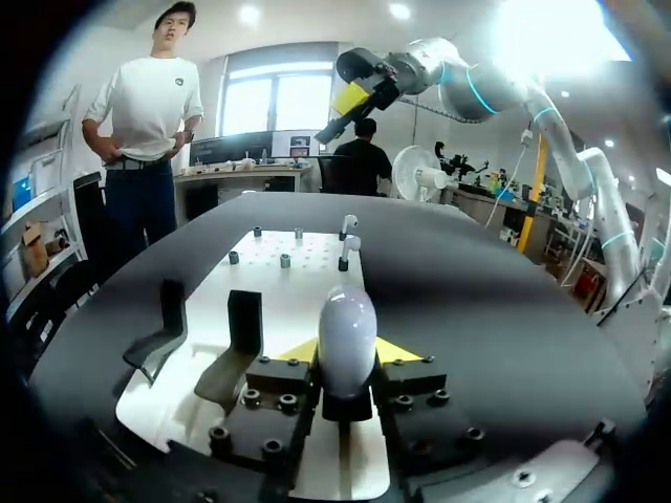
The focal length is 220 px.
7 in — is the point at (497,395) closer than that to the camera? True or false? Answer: True.
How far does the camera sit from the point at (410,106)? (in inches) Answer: 89.1 in.
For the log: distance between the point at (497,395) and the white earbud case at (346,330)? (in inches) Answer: 4.8 in.
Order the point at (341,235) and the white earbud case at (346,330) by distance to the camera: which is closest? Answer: The white earbud case at (346,330).
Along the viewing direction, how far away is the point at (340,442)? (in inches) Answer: 3.0 in.
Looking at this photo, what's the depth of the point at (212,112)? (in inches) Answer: 86.4 in.
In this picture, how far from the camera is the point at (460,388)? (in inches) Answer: 4.3 in.
